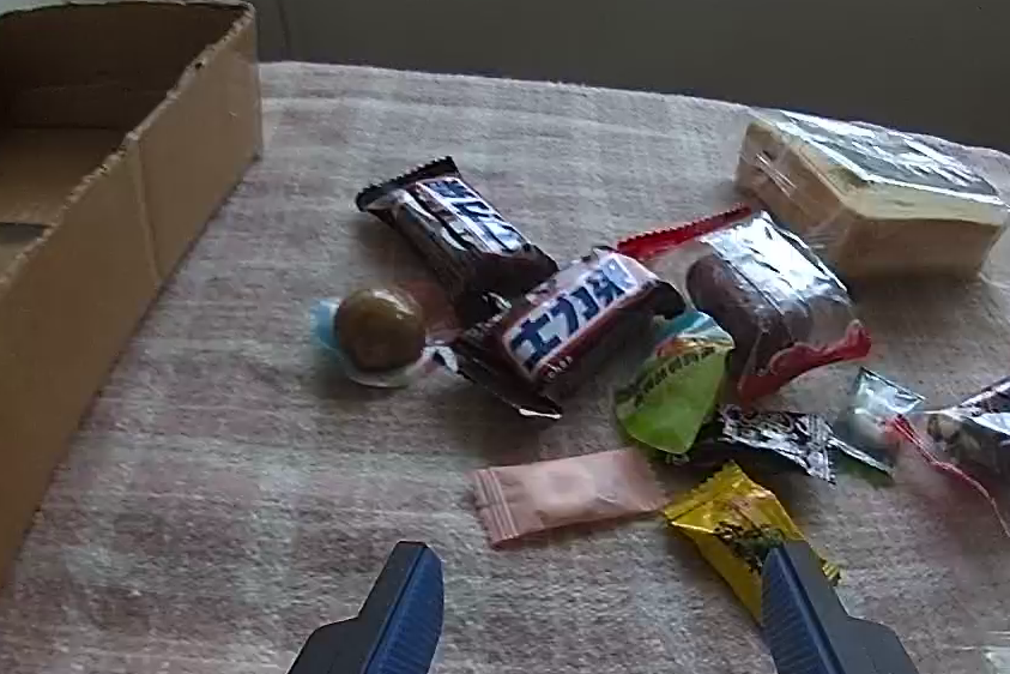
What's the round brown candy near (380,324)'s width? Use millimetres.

27 mm

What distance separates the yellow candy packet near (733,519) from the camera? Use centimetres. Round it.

19 cm

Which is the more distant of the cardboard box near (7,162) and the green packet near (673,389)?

The cardboard box

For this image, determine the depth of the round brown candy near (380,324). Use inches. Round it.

8 in

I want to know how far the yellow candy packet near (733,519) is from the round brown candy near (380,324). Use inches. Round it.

4 in

